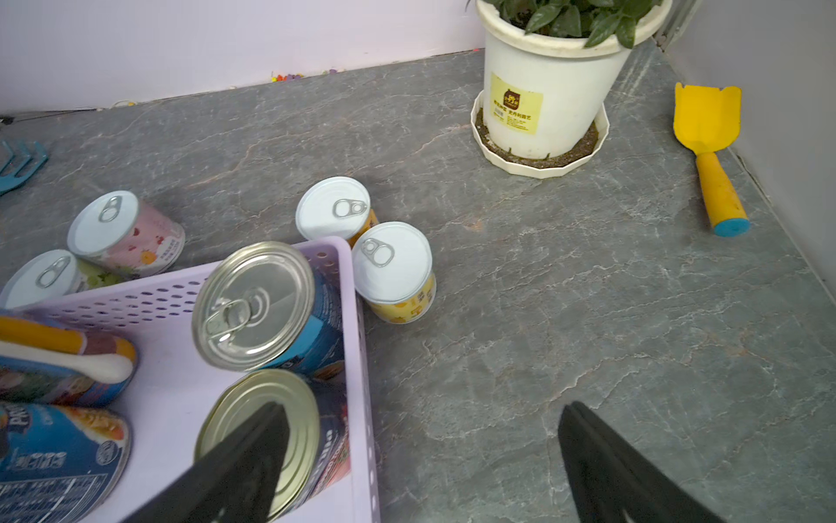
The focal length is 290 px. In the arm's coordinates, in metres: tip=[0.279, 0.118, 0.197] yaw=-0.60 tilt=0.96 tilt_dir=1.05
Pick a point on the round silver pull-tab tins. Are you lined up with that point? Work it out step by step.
Round silver pull-tab tins: at (252, 303)
Going straight down, the gripper lands at: (442, 422)
Error right in the image ≈ -0.124 m
Error up in the image ≈ 0.066 m
Image right, in the arm's axes = (cos(yaw), sin(yaw)) = (cos(-0.60), sin(-0.60)) = (0.825, -0.565)
Image up, in the arm's axes = (-sin(yaw), cos(yaw)) = (0.565, 0.825)
Move = error right · image right + error up · image up = -0.124 · (0.825, -0.565) + 0.066 · (0.565, 0.825) = (-0.065, 0.125) m
Target = tip + move = (0.279, 0.118) + (-0.065, 0.125) = (0.214, 0.243) m
Length of the move = √((-0.065)² + 0.125²) = 0.141 m
Lined up (within 0.02 m)? 0.141 ≥ 0.02, so no
